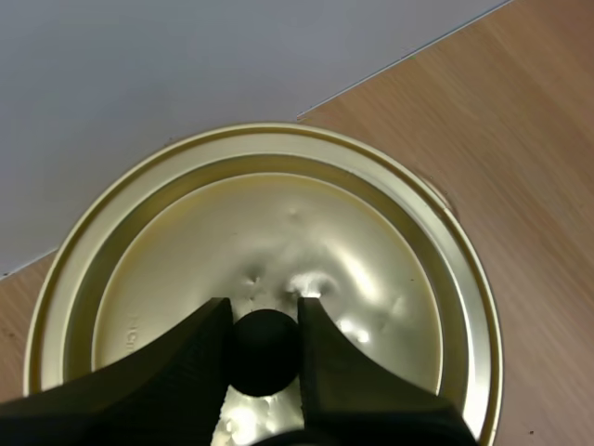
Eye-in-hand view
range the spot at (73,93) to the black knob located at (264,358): 25.9 centimeters
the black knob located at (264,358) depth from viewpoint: 11.3 centimeters
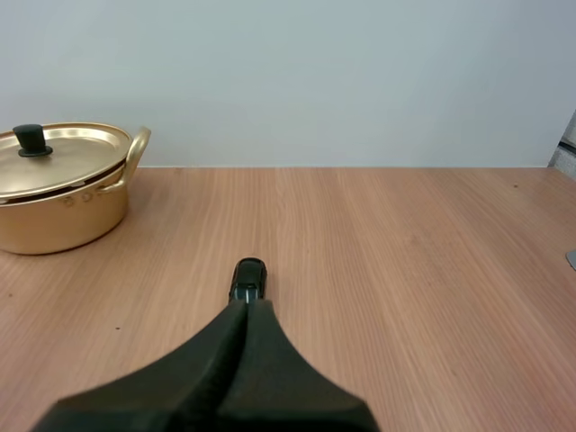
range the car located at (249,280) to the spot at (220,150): 26.1 centimeters
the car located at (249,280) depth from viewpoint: 26.4 centimeters
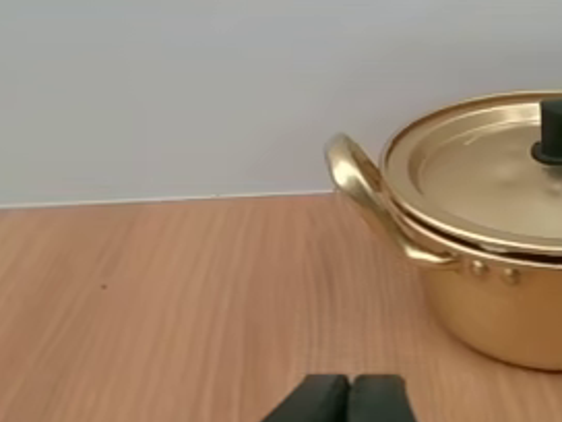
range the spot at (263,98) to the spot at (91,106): 10.0 centimeters
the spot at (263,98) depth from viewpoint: 48.5 centimeters
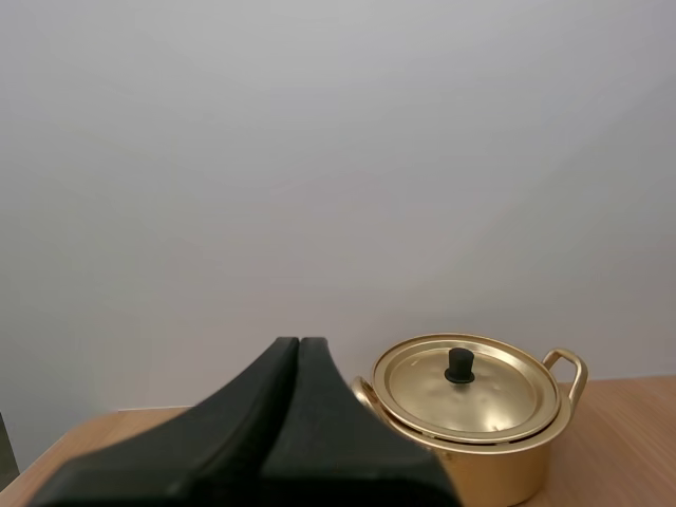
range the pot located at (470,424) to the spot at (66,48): 53.0 centimeters
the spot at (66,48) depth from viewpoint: 42.0 centimeters
